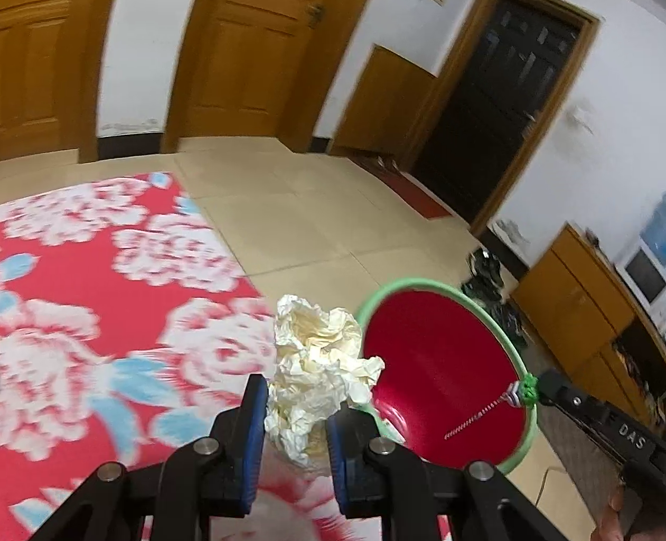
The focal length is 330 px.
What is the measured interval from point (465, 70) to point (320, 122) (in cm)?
134.3

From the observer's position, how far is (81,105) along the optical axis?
1004mm

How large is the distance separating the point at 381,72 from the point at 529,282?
63.42 inches

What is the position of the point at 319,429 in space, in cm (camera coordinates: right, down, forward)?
(-0.4, 5.6, 10.6)

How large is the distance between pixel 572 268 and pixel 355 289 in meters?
1.128

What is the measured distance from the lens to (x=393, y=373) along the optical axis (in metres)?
0.506

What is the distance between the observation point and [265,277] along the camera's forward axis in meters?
1.095

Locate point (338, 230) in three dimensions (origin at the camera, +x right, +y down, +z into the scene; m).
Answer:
(0.026, -0.189, 1.512)

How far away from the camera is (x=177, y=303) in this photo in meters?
0.218

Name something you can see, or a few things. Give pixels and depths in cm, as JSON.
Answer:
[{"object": "crumpled cream paper wad", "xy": [319, 364], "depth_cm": 12.4}, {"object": "red floral tablecloth", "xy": [102, 280], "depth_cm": 20.4}]

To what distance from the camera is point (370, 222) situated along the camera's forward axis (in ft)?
5.549

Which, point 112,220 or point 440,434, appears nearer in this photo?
point 112,220

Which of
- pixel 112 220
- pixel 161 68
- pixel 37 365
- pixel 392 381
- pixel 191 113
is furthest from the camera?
pixel 191 113

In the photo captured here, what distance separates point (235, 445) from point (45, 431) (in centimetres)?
14.7

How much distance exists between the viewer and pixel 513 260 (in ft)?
6.744

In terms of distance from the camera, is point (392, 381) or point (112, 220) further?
point (392, 381)

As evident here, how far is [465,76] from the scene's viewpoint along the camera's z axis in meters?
2.143

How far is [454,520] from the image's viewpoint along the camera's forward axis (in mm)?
60
